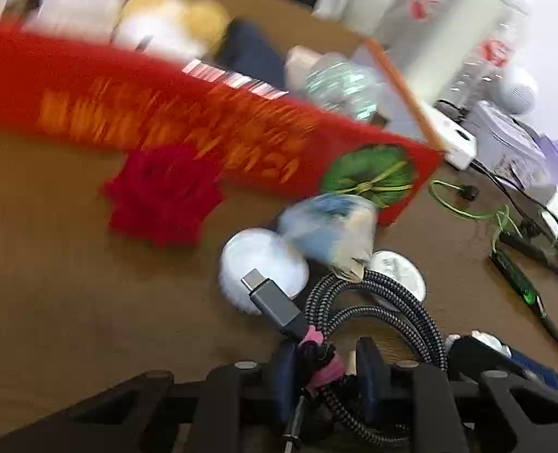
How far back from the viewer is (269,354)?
0.578ft

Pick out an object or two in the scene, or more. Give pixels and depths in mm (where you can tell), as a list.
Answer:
- red cardboard box [59, 89]: 185 mm
- coiled grey braided cable [387, 313]

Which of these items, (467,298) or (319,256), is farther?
(467,298)

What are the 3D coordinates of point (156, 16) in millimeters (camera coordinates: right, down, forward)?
(-95, -155, 265)

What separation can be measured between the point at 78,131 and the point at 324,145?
13.9 cm

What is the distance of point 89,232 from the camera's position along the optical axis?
7.24 inches

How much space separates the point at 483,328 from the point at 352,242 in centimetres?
12.6

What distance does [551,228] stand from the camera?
38.9 centimetres

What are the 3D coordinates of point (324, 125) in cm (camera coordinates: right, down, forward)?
(2.3, -5.4, 21.3)

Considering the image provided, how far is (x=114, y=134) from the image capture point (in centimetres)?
20.9

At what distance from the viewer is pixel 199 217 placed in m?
0.193

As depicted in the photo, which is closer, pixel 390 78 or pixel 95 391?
pixel 95 391

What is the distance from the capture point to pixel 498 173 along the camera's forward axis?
0.453 metres

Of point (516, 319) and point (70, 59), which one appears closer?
point (70, 59)

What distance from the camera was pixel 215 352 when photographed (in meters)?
0.167

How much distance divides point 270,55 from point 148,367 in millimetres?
251

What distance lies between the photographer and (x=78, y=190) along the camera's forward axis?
19.8 cm

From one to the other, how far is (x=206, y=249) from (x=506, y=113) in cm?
56.9
